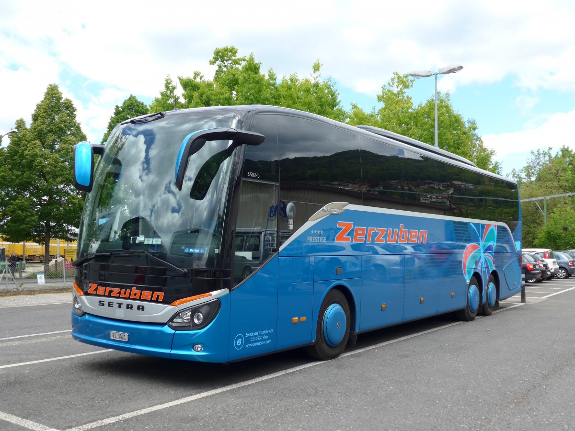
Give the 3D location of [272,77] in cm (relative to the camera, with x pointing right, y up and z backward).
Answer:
(-80, 734, -2998)

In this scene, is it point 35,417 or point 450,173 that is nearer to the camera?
point 35,417

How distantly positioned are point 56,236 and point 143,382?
30.0m

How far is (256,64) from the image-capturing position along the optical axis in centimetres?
2764

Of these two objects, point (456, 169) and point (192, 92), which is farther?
point (192, 92)

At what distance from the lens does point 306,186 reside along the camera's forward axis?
7.98 m

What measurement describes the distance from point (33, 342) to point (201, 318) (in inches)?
181

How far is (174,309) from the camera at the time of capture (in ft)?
20.8

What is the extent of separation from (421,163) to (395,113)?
25.7 metres

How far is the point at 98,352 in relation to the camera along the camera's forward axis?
8609mm

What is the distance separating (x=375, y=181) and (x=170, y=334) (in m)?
4.81

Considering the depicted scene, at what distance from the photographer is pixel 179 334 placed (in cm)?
629

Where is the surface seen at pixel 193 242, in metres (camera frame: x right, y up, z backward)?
(-1.06, -0.30, -6.41)

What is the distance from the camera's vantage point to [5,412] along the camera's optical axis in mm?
5363

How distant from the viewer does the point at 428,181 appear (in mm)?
11719

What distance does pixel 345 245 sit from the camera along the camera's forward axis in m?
8.78

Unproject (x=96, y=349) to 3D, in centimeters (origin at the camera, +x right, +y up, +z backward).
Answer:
(-301, -210, -886)

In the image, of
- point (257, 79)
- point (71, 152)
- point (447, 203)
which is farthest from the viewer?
point (71, 152)

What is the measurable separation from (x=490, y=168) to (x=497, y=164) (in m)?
8.07

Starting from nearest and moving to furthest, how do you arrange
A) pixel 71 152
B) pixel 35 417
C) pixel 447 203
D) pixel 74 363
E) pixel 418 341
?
pixel 35 417
pixel 74 363
pixel 418 341
pixel 447 203
pixel 71 152

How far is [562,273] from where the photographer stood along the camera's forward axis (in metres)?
37.3

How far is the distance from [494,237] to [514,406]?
969 cm

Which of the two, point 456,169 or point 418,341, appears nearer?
point 418,341
